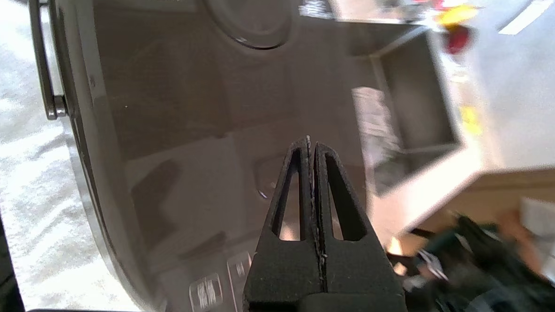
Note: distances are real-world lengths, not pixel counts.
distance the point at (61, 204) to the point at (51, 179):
0.026 m
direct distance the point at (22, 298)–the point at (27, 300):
0.004 m
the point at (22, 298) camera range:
0.258 m
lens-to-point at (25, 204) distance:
0.268 m
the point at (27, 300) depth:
0.259 m
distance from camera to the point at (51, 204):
0.278 m
